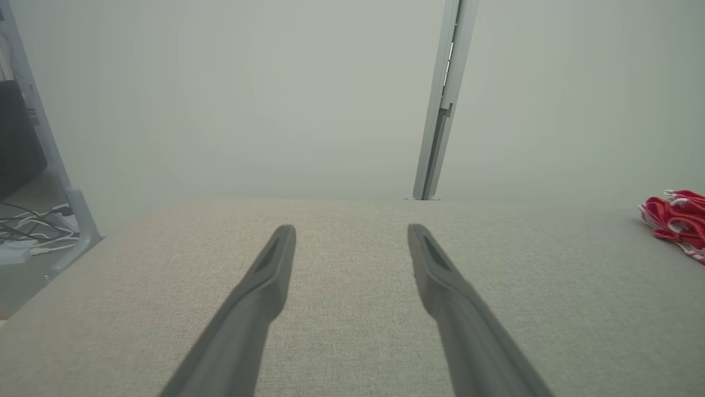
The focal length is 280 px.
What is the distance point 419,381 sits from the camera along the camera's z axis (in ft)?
0.67

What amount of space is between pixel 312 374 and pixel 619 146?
976mm

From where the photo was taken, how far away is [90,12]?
1.768 feet

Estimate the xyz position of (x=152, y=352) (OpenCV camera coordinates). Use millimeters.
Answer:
(-152, 117, 213)

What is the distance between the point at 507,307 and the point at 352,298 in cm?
14.7

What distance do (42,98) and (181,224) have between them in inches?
22.38

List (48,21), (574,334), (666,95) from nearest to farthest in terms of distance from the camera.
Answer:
1. (574,334)
2. (48,21)
3. (666,95)

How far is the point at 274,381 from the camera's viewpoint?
7.79 inches

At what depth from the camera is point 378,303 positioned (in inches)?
10.40

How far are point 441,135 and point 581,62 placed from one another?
14.63 inches

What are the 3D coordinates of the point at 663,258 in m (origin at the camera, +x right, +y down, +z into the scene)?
(0.421, 0.081, 0.361)

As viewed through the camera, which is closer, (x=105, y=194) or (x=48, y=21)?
(x=48, y=21)

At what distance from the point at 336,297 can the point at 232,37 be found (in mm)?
600

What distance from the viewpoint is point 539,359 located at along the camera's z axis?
22.2cm

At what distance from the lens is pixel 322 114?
0.69 meters

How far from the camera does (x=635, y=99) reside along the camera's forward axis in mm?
690

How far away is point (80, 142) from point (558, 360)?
0.96m

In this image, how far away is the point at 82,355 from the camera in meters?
0.21

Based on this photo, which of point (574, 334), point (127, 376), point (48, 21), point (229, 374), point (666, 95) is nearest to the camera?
point (229, 374)

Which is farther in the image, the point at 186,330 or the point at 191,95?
the point at 191,95

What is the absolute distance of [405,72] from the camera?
0.67 meters

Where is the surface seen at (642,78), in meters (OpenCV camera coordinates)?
(0.730, -0.302, 0.666)

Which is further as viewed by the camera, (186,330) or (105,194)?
(105,194)
